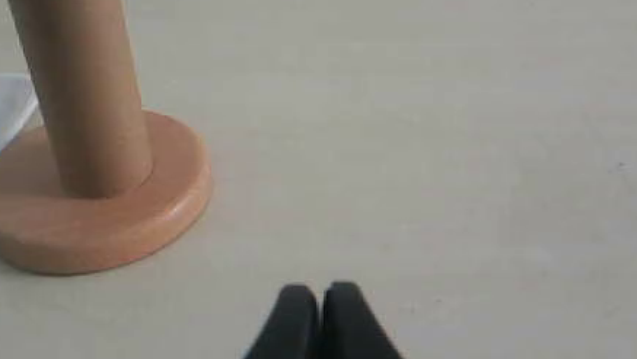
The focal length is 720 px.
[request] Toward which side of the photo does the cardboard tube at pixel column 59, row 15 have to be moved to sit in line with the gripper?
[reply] right
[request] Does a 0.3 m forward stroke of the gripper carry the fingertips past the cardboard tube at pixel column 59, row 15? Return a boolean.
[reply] True
